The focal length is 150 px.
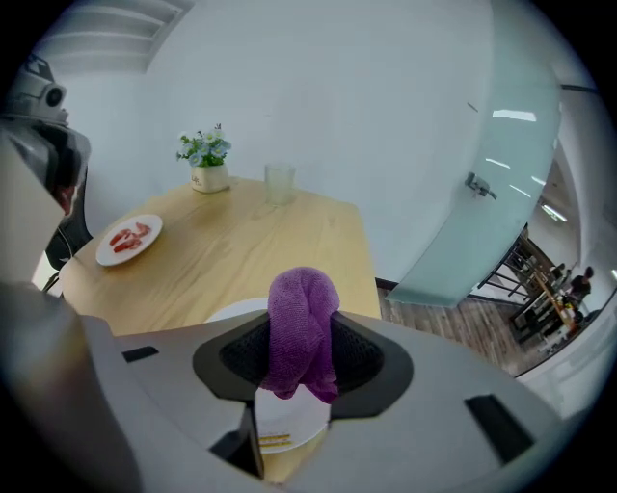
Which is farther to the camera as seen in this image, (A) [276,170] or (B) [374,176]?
(B) [374,176]

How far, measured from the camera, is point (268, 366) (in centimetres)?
7.9

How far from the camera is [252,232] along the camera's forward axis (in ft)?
0.93

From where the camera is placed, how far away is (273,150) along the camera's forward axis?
677 mm

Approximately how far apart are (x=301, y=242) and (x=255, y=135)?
0.71 m

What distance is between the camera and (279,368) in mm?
76

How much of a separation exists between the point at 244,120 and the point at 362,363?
960 millimetres

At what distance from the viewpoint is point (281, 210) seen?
0.37m

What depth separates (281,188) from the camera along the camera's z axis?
13.94 inches

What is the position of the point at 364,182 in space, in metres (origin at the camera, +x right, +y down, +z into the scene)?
(0.300, -0.319, 0.700)

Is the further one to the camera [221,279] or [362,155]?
[362,155]

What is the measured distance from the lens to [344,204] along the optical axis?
1.609 feet

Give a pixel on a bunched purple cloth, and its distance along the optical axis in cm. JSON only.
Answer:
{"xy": [301, 337], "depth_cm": 7.9}

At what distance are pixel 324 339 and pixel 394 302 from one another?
129.6 cm

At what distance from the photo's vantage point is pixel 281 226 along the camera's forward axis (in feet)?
1.04

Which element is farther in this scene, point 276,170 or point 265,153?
point 265,153

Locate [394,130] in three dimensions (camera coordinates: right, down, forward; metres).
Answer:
(0.410, -0.531, 0.521)

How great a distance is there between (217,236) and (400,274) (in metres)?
1.20
